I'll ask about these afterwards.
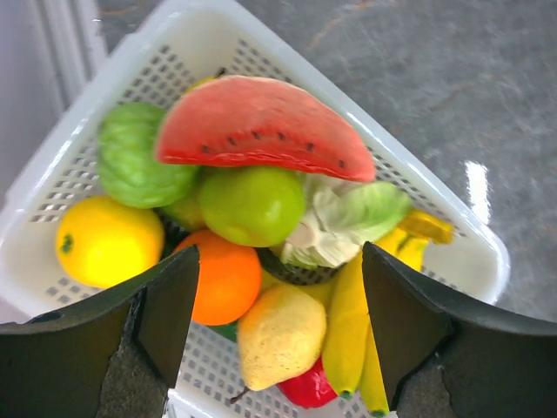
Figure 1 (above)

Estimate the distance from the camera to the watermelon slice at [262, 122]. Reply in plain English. The watermelon slice at [262, 122] lies at roughly 8.6 inches from the camera.
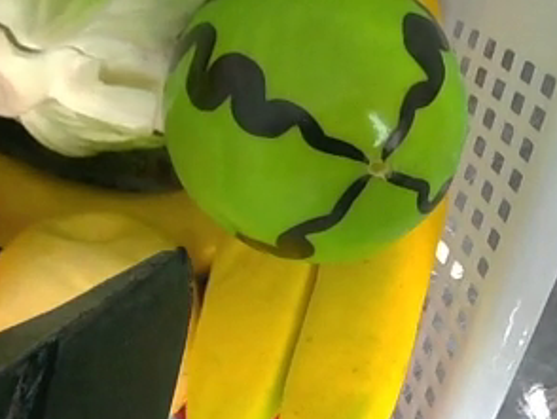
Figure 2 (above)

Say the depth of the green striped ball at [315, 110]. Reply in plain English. The range from the camera to the green striped ball at [315, 110] is 6.8 inches.
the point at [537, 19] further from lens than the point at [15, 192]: No
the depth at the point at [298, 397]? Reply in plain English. In this image, the depth of the point at [298, 397] is roughly 8.4 inches.
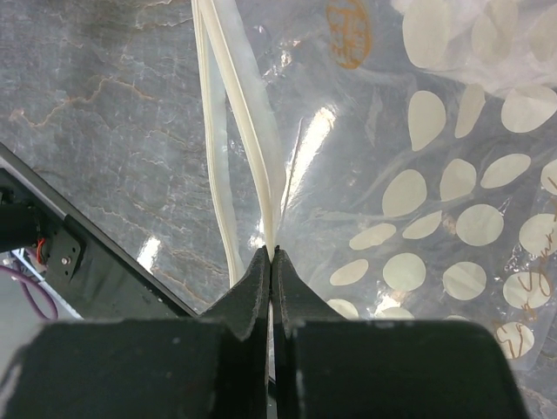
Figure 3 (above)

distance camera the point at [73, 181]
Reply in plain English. The z-distance from the camera to the point at [73, 181] is 17.3 inches.
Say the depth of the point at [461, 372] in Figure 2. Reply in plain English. The photo places the point at [461, 372] in Figure 2 at a depth of 9.3 inches.
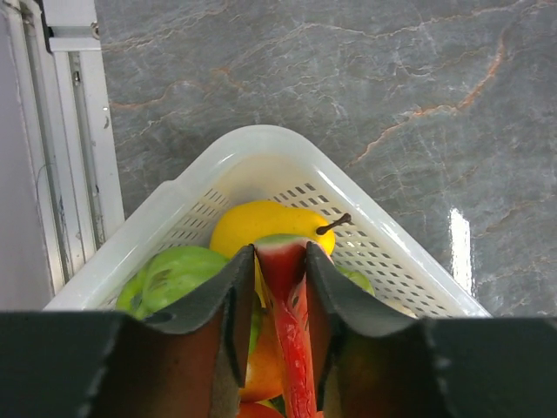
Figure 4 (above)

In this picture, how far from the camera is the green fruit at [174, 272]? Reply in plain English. From the lens, the green fruit at [174, 272] is about 6.2 inches away.
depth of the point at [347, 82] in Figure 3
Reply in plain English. The range from the camera to the point at [347, 82] in Figure 3 is 10.8 inches.
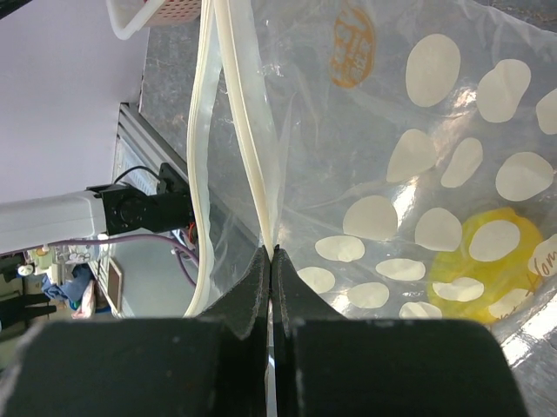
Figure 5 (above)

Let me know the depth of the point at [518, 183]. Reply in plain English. The distance from the camera to the point at [518, 183] comes out to 10.1 inches.
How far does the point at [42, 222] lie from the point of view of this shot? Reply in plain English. The camera sees the point at [42, 222] at a depth of 16.0 inches.
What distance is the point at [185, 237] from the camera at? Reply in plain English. The range from the camera to the point at [185, 237] is 23.6 inches.
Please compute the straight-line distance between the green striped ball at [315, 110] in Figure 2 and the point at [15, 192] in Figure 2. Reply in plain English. A string stretched from the green striped ball at [315, 110] in Figure 2 to the point at [15, 192] in Figure 2 would measure 6.0 inches.
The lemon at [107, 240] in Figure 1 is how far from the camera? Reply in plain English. The range from the camera to the lemon at [107, 240] in Figure 1 is 9.8 inches.
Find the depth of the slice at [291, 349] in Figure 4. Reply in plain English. In camera coordinates, the slice at [291, 349] in Figure 4 has a depth of 5.2 inches.
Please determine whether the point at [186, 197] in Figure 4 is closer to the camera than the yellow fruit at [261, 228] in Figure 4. Yes
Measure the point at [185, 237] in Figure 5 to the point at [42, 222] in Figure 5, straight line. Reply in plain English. Between the point at [185, 237] in Figure 5 and the point at [42, 222] in Figure 5, the distance is 9.1 inches.
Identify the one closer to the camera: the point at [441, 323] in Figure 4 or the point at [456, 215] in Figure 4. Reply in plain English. From the camera's viewpoint, the closer of the point at [441, 323] in Figure 4 and the point at [456, 215] in Figure 4 is the point at [441, 323] in Figure 4.
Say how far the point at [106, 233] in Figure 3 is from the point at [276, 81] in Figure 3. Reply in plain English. A straight line from the point at [106, 233] in Figure 3 to the point at [276, 81] in Figure 3 would be 11.5 inches long.
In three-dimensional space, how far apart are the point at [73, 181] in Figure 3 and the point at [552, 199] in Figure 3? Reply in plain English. The estimated distance from the point at [552, 199] in Figure 3 to the point at [73, 181] in Figure 3 is 19.7 inches.
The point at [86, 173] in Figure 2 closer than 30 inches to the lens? Yes
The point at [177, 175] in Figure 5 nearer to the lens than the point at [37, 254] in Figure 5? Yes
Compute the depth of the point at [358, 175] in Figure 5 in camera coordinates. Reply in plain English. From where the picture was taken, the point at [358, 175] in Figure 5 is about 13.2 inches away.
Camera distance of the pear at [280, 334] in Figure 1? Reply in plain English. Along the camera's viewing axis, the pear at [280, 334] in Figure 1 is 10.1 inches out.
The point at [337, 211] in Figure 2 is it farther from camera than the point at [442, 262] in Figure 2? No
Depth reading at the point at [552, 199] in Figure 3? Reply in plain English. The point at [552, 199] in Figure 3 lies at roughly 9.1 inches from the camera.
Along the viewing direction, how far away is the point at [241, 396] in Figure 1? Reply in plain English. Relative to the camera, the point at [241, 396] in Figure 1 sits at a depth of 11.2 inches.
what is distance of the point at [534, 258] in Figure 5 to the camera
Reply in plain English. The distance from the camera to the point at [534, 258] in Figure 5 comes out to 9.9 inches.
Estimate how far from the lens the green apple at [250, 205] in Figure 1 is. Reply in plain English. The camera sees the green apple at [250, 205] in Figure 1 at a depth of 8.6 inches.
